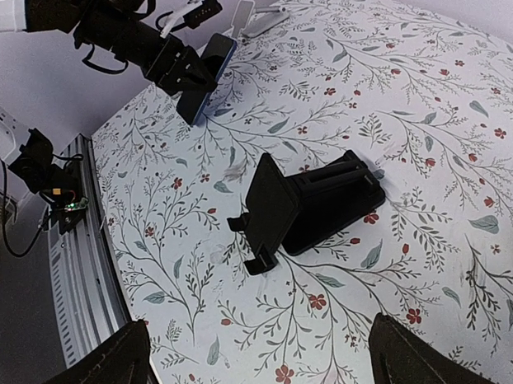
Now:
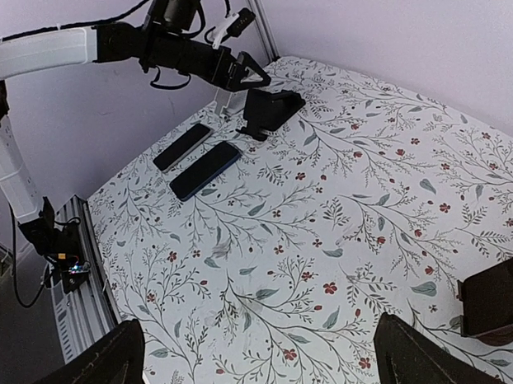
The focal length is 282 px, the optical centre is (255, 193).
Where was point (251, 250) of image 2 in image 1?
hidden
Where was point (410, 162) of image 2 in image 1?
[456, 83]
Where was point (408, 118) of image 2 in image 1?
[450, 41]
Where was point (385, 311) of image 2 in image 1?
[440, 249]
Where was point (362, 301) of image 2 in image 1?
[411, 234]
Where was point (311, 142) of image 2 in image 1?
[341, 59]
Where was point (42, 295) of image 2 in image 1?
[39, 240]
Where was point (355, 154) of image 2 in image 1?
[392, 71]
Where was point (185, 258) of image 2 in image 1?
[191, 184]
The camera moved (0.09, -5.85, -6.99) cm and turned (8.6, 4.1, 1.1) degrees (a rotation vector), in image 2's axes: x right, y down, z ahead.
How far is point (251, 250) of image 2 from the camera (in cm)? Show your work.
In image 1: hidden, so can't triangulate
Estimated depth: about 40.3 cm
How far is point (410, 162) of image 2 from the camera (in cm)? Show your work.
In image 1: (456, 83)
Lens distortion: too large to triangulate
Estimated depth: about 40.2 cm
